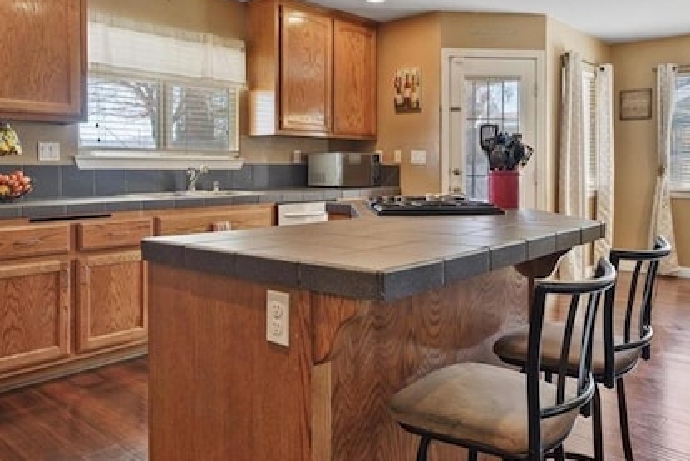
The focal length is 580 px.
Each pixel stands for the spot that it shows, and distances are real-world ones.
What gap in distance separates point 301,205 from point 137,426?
78.9 inches

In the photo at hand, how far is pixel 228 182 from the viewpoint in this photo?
4658 millimetres

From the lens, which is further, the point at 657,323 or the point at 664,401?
the point at 657,323

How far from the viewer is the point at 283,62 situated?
4.56 metres

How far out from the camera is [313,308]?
1.23 meters

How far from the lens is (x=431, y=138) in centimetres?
499

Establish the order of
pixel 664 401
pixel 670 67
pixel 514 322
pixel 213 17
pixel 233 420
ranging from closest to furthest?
pixel 233 420 → pixel 514 322 → pixel 664 401 → pixel 213 17 → pixel 670 67

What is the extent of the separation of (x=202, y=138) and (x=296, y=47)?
105 cm

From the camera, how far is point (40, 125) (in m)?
3.67

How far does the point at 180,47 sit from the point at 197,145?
723 millimetres

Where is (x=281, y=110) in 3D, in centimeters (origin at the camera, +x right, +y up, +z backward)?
(-49, 95, -457)

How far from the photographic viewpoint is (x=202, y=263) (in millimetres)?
1433

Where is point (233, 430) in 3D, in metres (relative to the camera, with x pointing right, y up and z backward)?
(-0.27, -0.48, -1.46)

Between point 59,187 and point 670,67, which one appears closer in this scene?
point 59,187

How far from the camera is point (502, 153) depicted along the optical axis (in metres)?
2.34

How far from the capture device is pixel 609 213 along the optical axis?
579cm

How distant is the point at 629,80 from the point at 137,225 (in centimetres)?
521

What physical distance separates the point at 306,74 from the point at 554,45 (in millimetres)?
2280

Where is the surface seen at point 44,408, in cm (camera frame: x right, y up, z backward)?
(-143, -84, -293)

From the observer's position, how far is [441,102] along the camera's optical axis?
4909mm

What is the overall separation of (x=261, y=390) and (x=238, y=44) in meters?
3.78

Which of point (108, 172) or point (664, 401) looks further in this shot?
point (108, 172)

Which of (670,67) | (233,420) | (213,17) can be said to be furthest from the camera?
(670,67)
